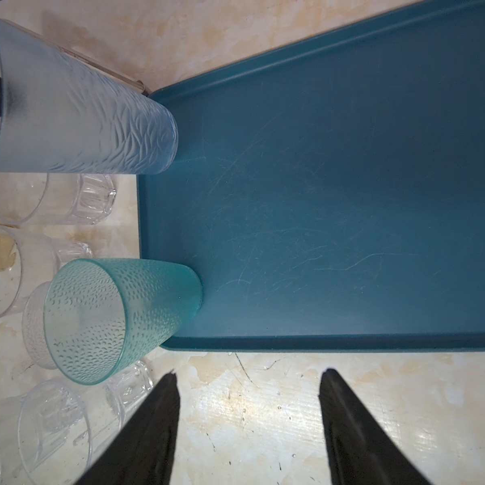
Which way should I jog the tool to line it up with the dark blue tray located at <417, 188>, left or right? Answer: Right
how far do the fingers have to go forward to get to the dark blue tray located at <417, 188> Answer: Around 7 inches
